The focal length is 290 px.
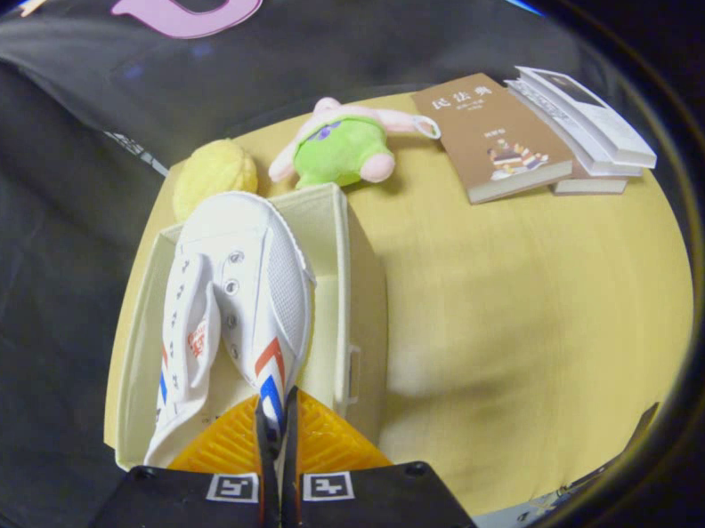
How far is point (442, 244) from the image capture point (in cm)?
35.0

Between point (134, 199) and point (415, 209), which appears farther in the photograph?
point (134, 199)

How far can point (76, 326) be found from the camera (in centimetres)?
43.8

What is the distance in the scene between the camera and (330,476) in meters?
0.061

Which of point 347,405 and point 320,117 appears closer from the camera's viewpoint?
point 347,405

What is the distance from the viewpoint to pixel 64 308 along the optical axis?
41.6 centimetres

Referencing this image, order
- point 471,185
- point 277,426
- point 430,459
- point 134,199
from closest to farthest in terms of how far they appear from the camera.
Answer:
point 277,426 < point 430,459 < point 471,185 < point 134,199

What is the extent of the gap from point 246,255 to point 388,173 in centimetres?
25.5

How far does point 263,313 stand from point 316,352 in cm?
21.4

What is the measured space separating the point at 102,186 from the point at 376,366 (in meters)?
0.837

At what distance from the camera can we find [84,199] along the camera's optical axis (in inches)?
19.71

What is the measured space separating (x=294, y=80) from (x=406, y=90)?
27.5 cm

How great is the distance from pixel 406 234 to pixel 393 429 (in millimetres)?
265

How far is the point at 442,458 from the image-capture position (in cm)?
23.8

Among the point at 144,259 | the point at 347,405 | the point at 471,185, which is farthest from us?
the point at 144,259

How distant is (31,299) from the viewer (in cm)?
33.5

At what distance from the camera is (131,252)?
0.632 m

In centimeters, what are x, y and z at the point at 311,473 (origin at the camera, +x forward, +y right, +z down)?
(6.8, -0.8, 7.4)

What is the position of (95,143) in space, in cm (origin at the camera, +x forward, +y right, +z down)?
(52.3, -69.0, -43.3)

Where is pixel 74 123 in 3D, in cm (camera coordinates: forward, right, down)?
(43.9, -72.8, -50.4)

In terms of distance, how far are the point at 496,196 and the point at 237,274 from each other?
1.109 ft

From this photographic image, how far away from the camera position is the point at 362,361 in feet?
0.615

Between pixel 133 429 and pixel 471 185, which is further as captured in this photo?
pixel 471 185
